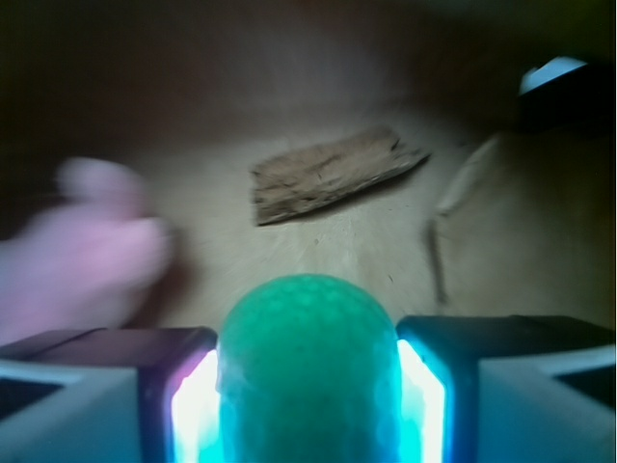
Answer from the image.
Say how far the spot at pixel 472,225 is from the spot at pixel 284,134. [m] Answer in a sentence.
The straight-line distance between the spot at pixel 472,225 and the spot at pixel 284,134 is 0.075 meters.
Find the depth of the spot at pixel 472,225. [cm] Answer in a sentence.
From the lens, the spot at pixel 472,225 is about 10.8 centimeters away.
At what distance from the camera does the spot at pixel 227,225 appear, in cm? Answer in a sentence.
From where the picture was taken, the spot at pixel 227,225 is about 11.5 centimeters away.
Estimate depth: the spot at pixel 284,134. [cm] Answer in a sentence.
Along the camera's viewing axis, the spot at pixel 284,134 is 11.9 centimeters out.
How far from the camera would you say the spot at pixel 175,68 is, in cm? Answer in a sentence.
The depth of the spot at pixel 175,68 is 10.3 centimeters.
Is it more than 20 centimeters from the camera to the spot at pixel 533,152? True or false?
False.
